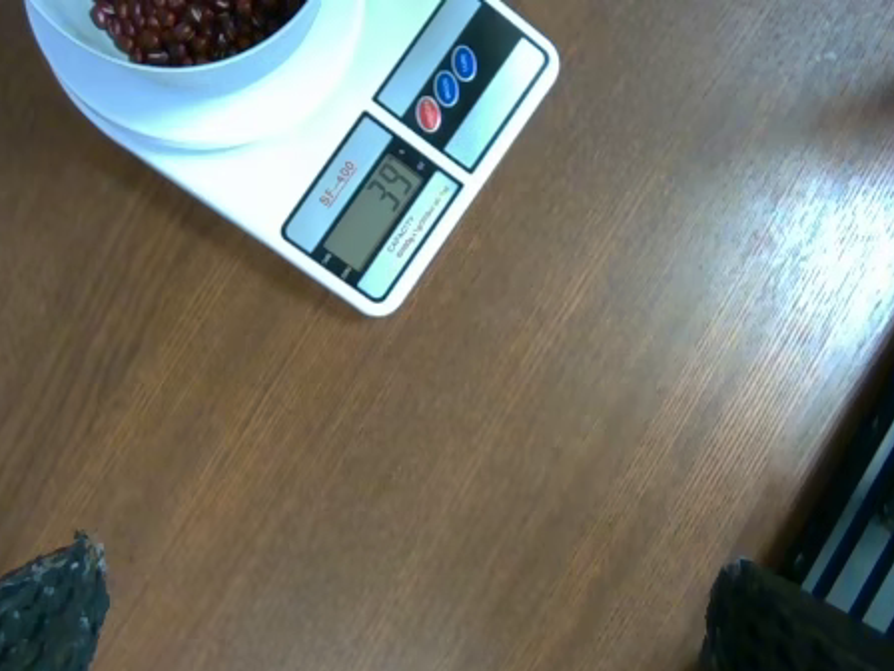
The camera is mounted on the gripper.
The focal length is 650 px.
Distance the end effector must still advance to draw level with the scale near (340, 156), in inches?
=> 9.0 inches
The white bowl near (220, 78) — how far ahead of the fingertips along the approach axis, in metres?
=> 0.192 metres
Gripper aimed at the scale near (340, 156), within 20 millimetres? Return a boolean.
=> false
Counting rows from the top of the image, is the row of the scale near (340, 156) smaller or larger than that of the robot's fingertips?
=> smaller
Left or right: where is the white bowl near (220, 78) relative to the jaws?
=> left
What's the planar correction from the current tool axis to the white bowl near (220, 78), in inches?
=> 2.9 inches to the left; 2.4 inches up
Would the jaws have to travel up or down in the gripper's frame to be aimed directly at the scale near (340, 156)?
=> up
